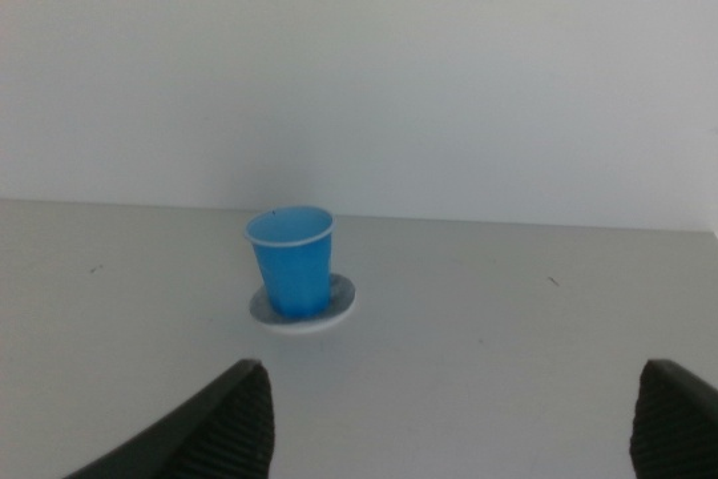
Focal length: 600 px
The cup — left of the gripper or not?
a. No b. Yes
Answer: b
What's the along-axis gap between the gripper tips and the cup?
a. 21.4 centimeters b. 35.9 centimeters
Answer: b
